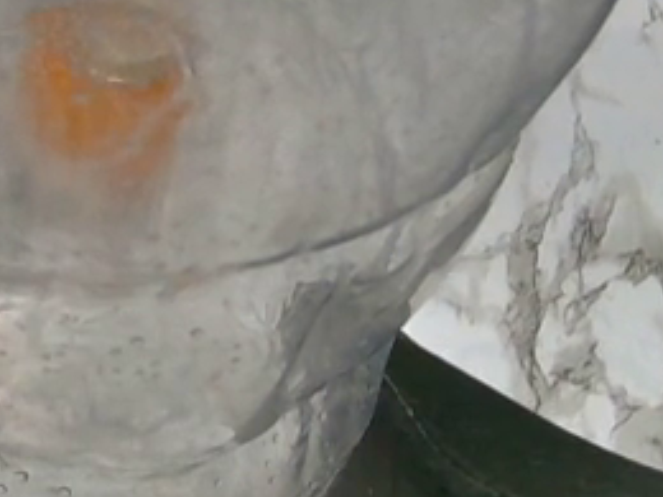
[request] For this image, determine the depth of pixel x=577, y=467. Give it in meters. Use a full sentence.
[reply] Pixel x=577, y=467 lies at roughly 0.082 meters from the camera.
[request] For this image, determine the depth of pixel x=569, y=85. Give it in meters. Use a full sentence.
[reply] Pixel x=569, y=85 lies at roughly 0.497 meters from the camera.
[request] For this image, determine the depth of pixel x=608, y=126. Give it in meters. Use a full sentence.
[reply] Pixel x=608, y=126 lies at roughly 0.496 meters from the camera.
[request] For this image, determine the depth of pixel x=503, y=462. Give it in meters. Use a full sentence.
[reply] Pixel x=503, y=462 lies at roughly 0.082 meters from the camera.
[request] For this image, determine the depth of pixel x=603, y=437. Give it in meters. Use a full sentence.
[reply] Pixel x=603, y=437 lies at roughly 0.437 meters from the camera.
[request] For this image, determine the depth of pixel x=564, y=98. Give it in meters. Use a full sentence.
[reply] Pixel x=564, y=98 lies at roughly 0.492 meters from the camera.
